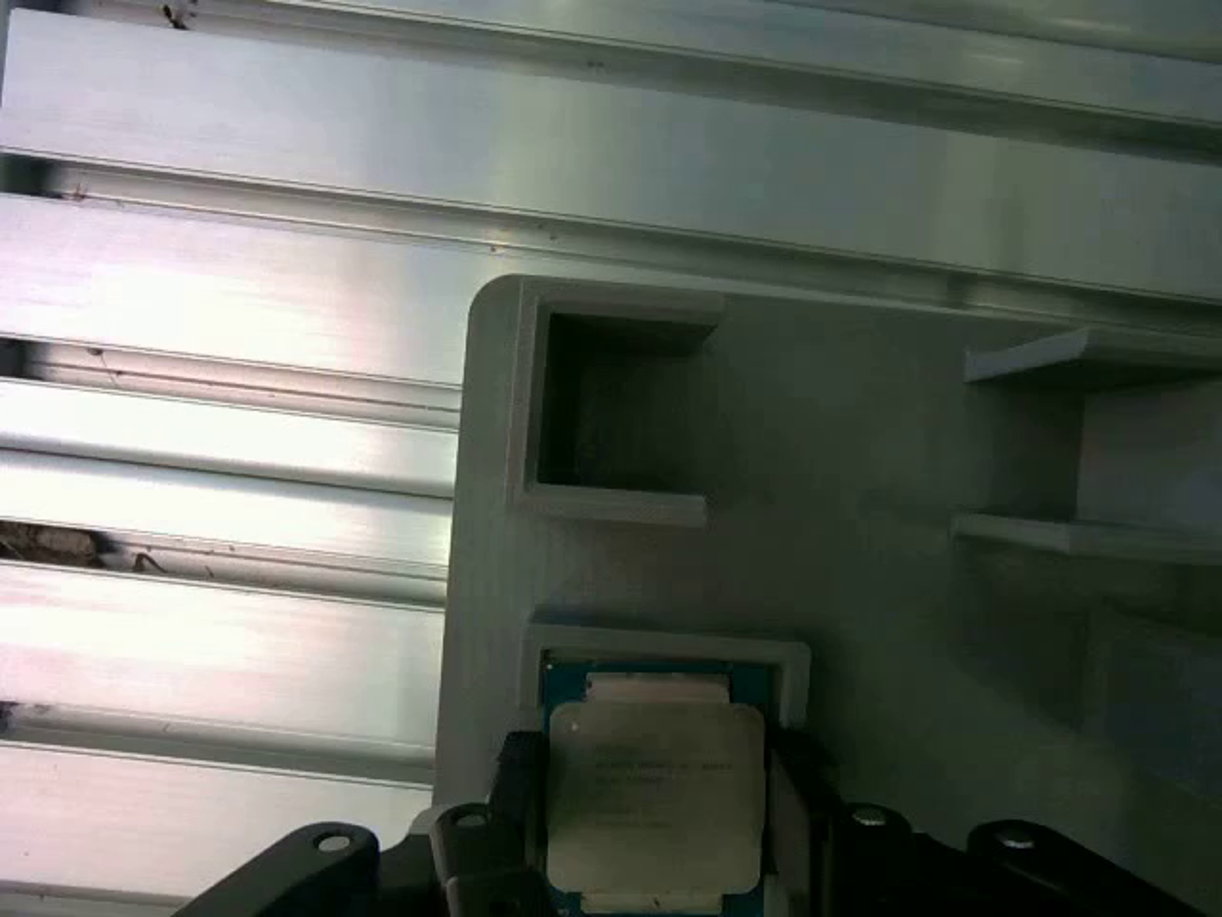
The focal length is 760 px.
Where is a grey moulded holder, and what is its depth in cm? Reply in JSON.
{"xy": [600, 352], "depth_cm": 16.0}
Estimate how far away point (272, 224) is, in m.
0.17
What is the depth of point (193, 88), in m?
0.16
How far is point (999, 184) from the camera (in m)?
0.17
